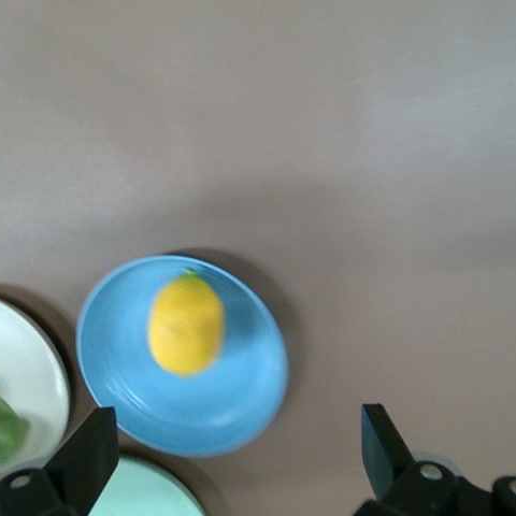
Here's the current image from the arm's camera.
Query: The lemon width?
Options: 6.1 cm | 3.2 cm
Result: 6.1 cm
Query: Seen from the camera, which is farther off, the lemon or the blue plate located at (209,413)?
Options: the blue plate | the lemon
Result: the blue plate
